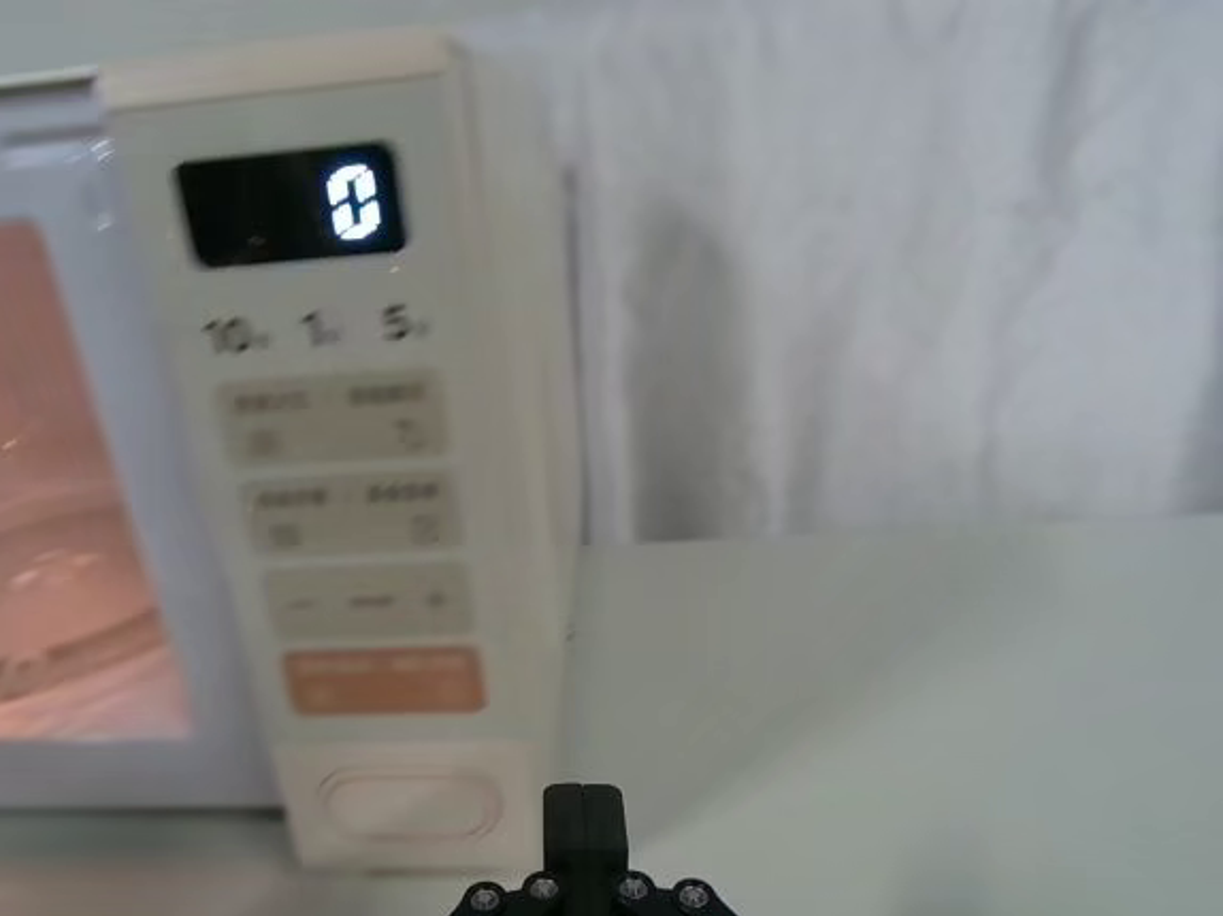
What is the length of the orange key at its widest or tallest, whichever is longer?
0.058 meters
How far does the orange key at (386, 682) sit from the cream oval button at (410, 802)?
0.045 meters
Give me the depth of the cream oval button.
0.263 meters
